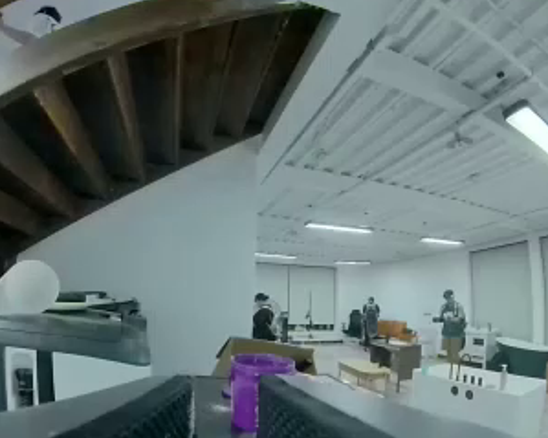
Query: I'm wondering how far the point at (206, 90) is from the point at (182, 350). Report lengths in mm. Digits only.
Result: 1739
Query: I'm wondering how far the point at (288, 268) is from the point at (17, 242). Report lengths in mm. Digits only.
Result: 4283
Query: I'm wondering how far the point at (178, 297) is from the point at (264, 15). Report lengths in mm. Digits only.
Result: 1800
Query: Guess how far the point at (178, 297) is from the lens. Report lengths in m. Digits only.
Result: 1.850
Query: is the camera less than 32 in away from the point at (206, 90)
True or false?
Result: False.
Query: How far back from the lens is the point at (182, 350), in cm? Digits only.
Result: 179.0
